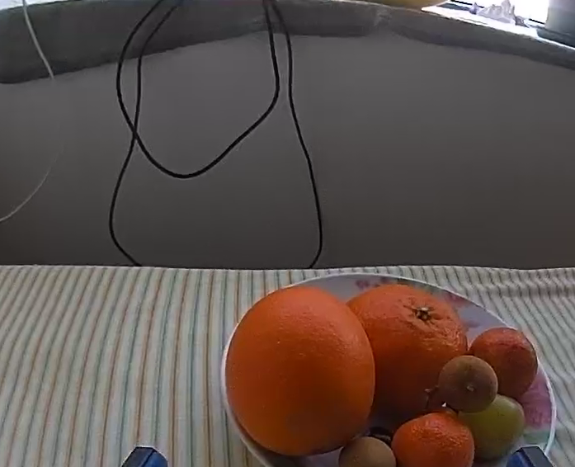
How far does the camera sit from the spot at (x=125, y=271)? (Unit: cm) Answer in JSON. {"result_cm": 37.0}
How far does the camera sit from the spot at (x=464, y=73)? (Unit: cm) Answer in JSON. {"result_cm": 51.5}
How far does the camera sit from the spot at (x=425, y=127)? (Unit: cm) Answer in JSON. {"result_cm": 54.4}
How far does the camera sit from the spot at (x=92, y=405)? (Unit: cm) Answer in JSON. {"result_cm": 25.6}
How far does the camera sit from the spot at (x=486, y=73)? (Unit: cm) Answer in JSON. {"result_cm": 51.5}
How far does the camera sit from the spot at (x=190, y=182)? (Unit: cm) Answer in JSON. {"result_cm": 55.5}
